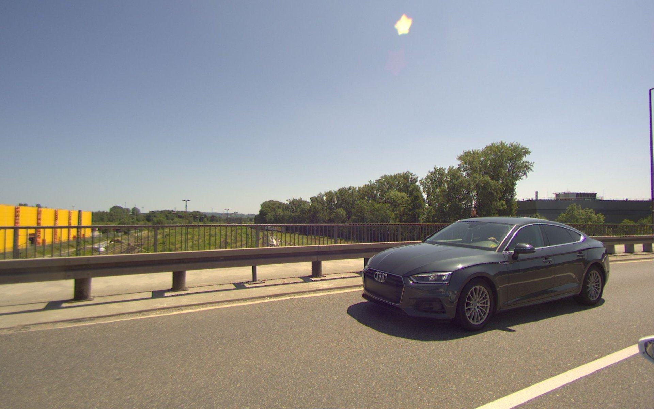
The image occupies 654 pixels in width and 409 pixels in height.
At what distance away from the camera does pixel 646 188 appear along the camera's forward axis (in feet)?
62.8

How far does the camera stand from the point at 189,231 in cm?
835

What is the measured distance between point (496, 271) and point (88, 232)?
313 inches

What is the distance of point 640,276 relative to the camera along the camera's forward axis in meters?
7.73

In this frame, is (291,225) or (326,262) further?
(291,225)

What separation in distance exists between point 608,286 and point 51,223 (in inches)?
423

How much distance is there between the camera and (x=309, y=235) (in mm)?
10169

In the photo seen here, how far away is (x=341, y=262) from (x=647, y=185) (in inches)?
828

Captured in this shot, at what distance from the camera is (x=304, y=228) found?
31.8ft

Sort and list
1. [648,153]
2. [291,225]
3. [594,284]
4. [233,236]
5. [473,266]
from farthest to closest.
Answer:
[648,153], [291,225], [233,236], [594,284], [473,266]

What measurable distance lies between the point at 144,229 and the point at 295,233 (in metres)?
3.80

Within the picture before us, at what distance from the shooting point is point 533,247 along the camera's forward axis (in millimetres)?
4877

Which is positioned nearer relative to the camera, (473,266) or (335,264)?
(473,266)

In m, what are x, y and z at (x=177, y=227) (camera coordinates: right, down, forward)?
(-3.72, 0.49, 8.20)

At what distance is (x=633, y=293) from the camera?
6.14m

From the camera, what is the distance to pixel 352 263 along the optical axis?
328 inches

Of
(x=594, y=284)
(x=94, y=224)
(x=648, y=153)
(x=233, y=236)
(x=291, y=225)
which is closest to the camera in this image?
(x=594, y=284)

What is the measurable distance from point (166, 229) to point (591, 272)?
8703mm

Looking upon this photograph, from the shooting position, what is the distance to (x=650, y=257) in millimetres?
11234

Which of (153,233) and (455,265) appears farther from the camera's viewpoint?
(153,233)

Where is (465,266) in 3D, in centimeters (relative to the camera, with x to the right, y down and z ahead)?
(177, 74, 437)

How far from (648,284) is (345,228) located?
7148mm

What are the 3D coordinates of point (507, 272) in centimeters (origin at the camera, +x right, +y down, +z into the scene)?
(248, 87, 467)
